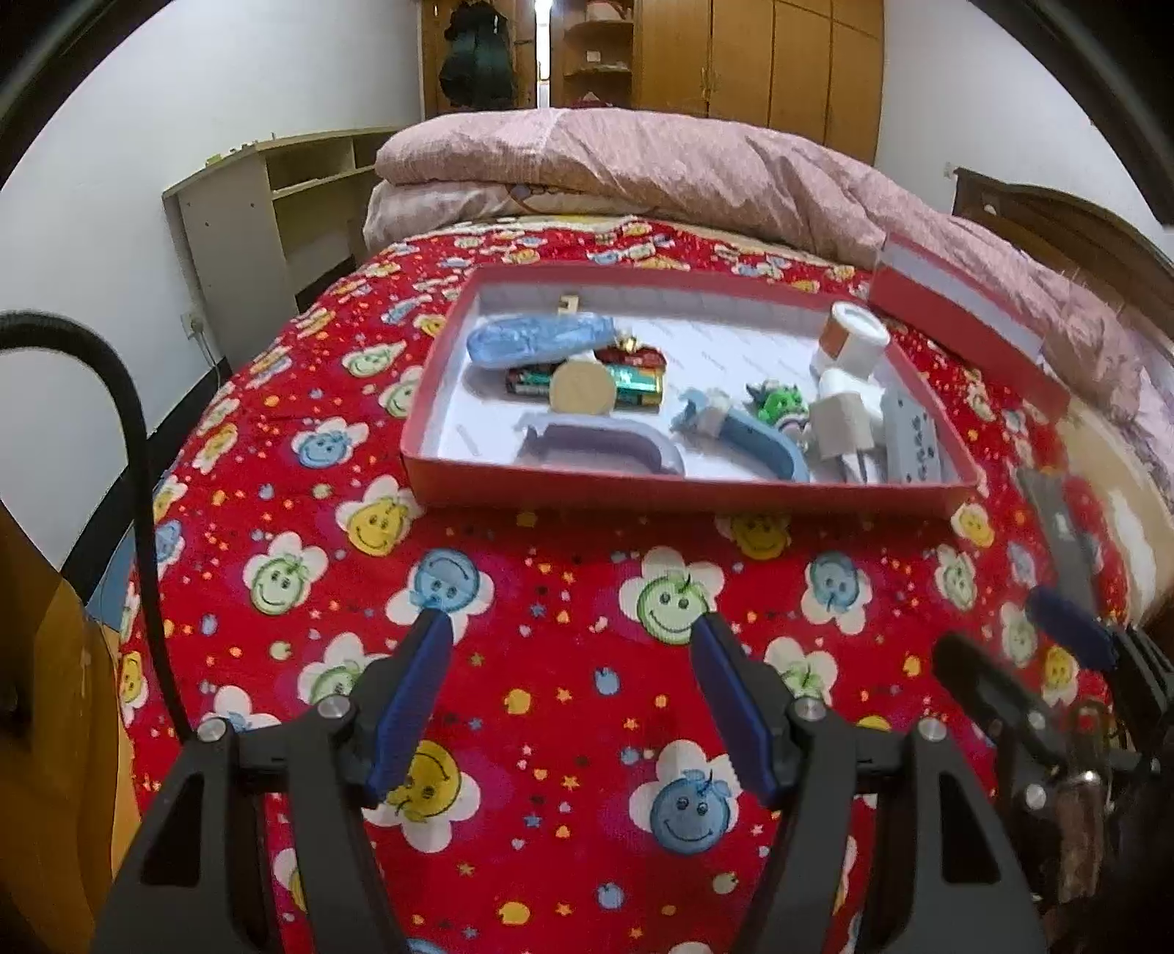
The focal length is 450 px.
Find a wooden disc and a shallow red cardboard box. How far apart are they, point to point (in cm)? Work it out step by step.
Wooden disc: pixel (582, 390), depth ≈ 20.2 cm
Shallow red cardboard box: pixel (683, 494), depth ≈ 16.0 cm
Gap in the image plane ≈ 6.0 cm
Depth gap = 20.2 − 16.0 = 4.2 cm
Distance = √(gap in the image plane² + depth gap²) = √(6.0² + 4.2²) = 7.3 cm
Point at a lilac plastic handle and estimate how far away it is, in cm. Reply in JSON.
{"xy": [602, 445], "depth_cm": 19.5}
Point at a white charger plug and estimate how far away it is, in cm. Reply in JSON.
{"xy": [844, 430], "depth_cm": 17.9}
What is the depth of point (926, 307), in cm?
32.0
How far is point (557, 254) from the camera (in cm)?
40.3
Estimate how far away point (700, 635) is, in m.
0.109
